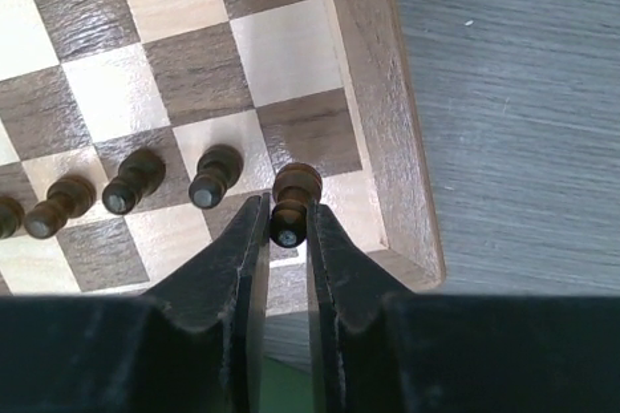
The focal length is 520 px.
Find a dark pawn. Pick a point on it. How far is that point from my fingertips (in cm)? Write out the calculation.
Where the fingertips would meet: at (287, 213), depth ≈ 14.9 cm
Dark pawn: at (140, 177), depth ≈ 17.4 cm
Ahead = object depth - fingertip depth = 17.4 - 14.9 = 2.5 cm
Right of the fingertips ≈ -5.0 cm
Down from the fingertips ≈ -0.9 cm
Distance = √(ahead² + right² + down²) = √(2.5² + (-5.0)² + (-0.9)²) = 5.7 cm
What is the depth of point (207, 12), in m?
0.166
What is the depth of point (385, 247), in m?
0.190
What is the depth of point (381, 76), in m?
0.168
